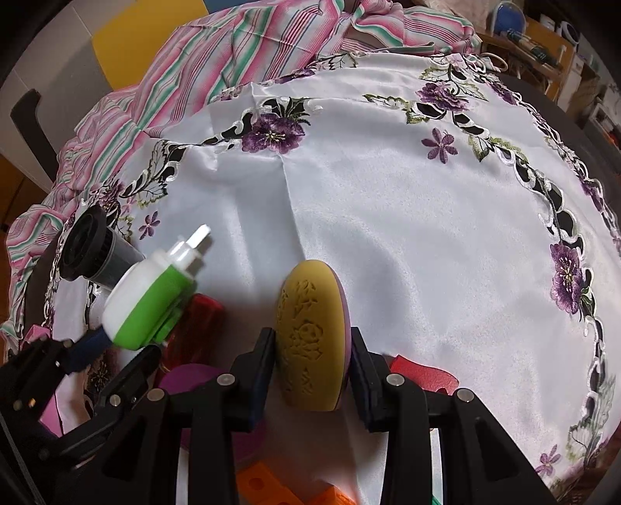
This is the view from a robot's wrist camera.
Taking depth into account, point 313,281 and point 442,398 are 2.9 inches apart.
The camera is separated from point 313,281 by 4.2 inches.
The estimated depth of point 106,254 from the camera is 4.7 inches.
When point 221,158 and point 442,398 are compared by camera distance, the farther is point 221,158.
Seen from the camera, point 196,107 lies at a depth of 13.7 inches.
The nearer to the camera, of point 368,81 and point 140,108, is point 368,81.
